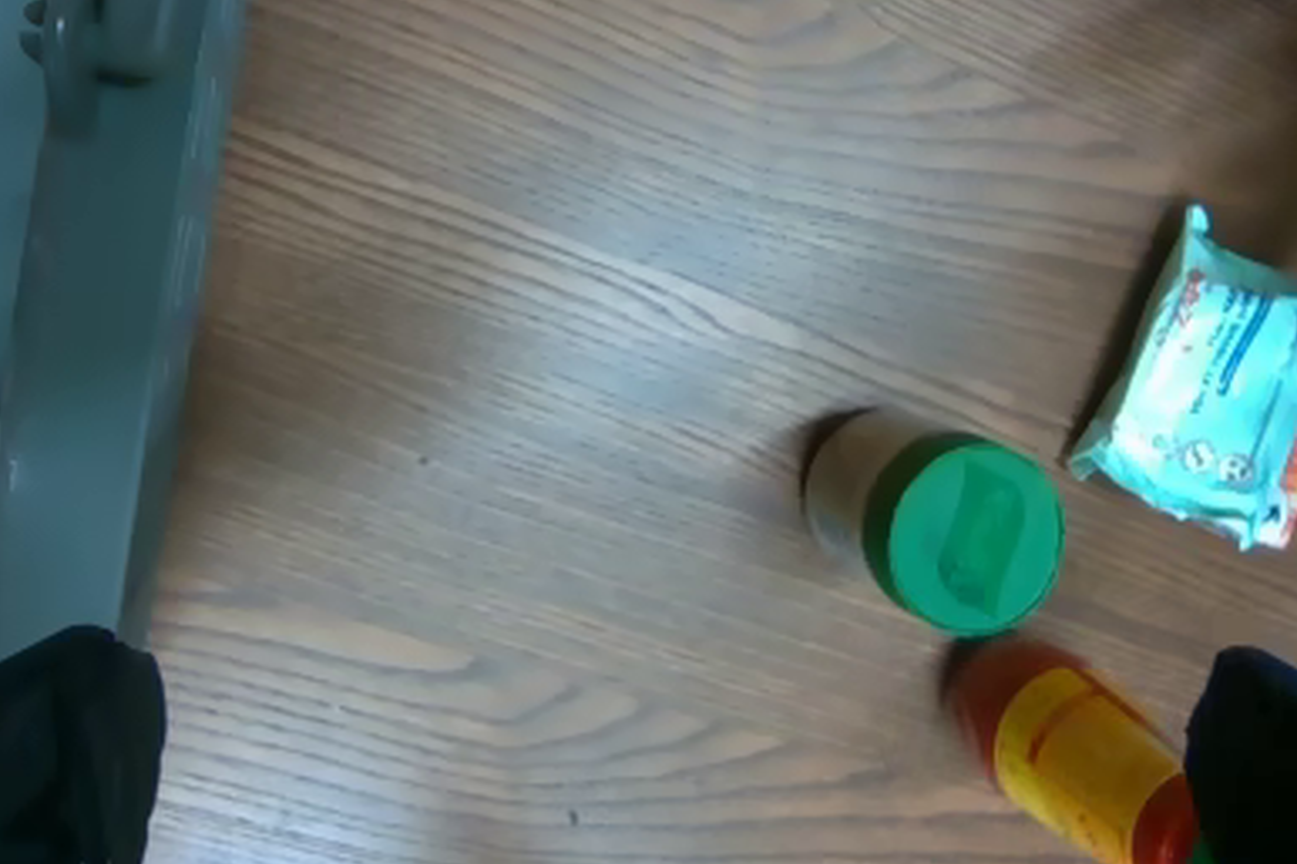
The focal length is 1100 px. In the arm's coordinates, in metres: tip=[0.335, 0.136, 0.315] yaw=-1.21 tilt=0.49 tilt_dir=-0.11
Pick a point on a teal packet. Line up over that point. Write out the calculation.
Teal packet: at (1194, 428)
Going straight down, the gripper lands at: (462, 379)
Error right in the image ~ 0.291 m
Error up in the image ~ -0.021 m
Image right, in the arm's axes = (cos(yaw), sin(yaw)) = (cos(-1.21), sin(-1.21)) = (0.353, -0.936)
Image up, in the arm's axes = (-sin(yaw), cos(yaw)) = (0.936, 0.353)
Move = error right * image right + error up * image up = 0.291 * (0.353, -0.936) + (-0.021) * (0.936, 0.353) = (0.083, -0.280) m
Goal = tip + move = (0.335, 0.136) + (0.083, -0.280) = (0.418, -0.144) m
Distance to move = sqrt(0.083**2 + (-0.280)**2) = 0.292 m
Already lined up (within 0.02 m)? 0.292 >= 0.02, so no
